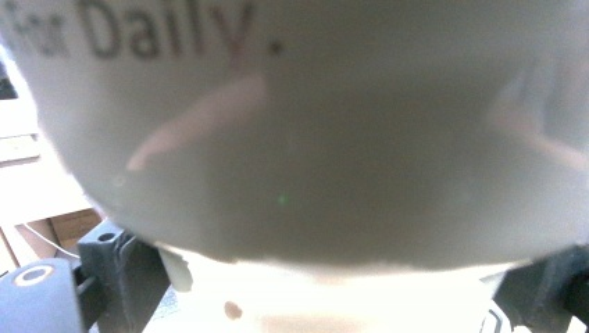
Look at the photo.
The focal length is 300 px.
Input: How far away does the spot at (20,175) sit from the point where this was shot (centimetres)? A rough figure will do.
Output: about 112 cm
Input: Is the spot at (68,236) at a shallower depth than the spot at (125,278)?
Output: no
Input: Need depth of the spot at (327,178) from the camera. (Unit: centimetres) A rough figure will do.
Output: about 5 cm
